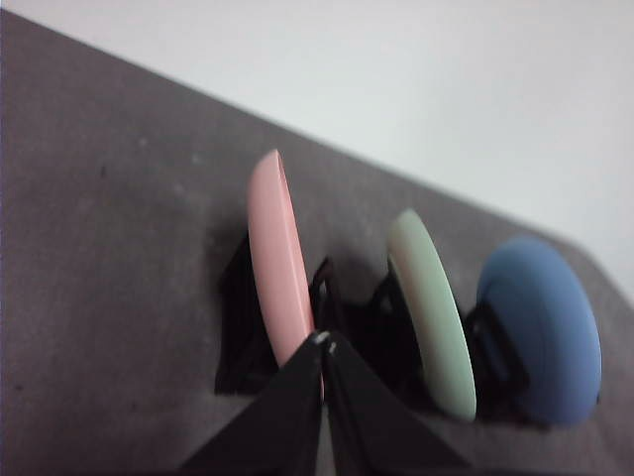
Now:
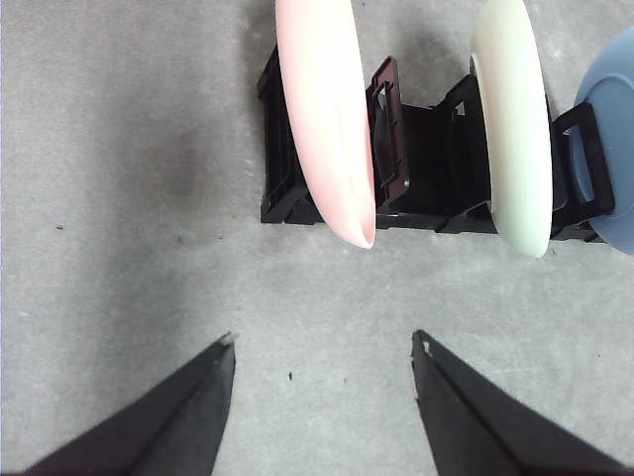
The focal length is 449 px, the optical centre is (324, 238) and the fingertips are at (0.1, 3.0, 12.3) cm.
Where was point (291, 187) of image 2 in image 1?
[248, 344]
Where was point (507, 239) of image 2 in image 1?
[442, 399]
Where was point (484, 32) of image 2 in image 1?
[396, 238]
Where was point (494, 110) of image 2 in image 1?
[411, 287]
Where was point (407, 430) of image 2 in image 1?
out of view
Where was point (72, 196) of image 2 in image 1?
[38, 360]
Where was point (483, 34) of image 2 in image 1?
[395, 240]
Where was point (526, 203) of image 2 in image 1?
[448, 357]
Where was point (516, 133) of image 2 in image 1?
[429, 300]
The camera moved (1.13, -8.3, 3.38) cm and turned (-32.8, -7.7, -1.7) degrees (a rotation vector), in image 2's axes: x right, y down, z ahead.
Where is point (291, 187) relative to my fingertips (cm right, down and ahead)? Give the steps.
Same point in image 1: (248, 344)
Lens distortion: small
With the camera's turn undone = (248, 344) rotated by (32.8, 7.7, 1.7) degrees = (310, 77)
Shift in y = 77 − 187 = -110 px
Pixels from centre = 77 − 238 = -161 px
Depth = (focal length × move down − pixels from centre × move ahead) / shift = (449 × (-8.3) − (-161) × 3.38) / (-110) = (-3726.7 − (-544.18)) / (-110) = -3182.52 / (-110) = 28.9 cm
Right of the camera = (x − centre x) × depth / focal length = (291 − 324) × 28.9 / 449 = -2.1 cm
Down from the camera = (y − centre y) × depth / focal length = (187 − 238) × 28.9 / 449 = -3.3 cm
Offset = (right, down, depth) − fingertips = (-2.1, -3.3, 28.9) − (0.1, 3.0, 12.3) = (-2.2, -6.3, 16.6) cm
Between the fingers? no
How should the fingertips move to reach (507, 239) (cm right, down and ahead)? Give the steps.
Same point in image 1: (442, 399)
Lens distortion: small
With the camera's turn undone = (442, 399) rotated by (32.8, 7.7, 1.7) degrees = (504, 139)
Shift in y = 139 − 239 = -100 px
Pixels from centre = 139 − 238 = -99 px
Depth = (focal length × move down − pixels from centre × move ahead) / shift = (449 × (-8.3) − (-99) × 3.38) / (-100) = (-3726.7 − (-334.62)) / (-100) = -3392.08 / (-100) = 33.9 cm
Right of the camera = (x − centre x) × depth / focal length = (507 − 324) × 33.9 / 449 = 13.8 cm
Down from the camera = (y − centre y) × depth / focal length = (239 − 238) × 33.9 / 449 = 0.1 cm
Offset = (right, down, depth) − fingertips = (13.8, 0.1, 33.9) − (0.1, 3.0, 12.3) = (13.7, -2.9, 21.6) cm
Between the fingers? no
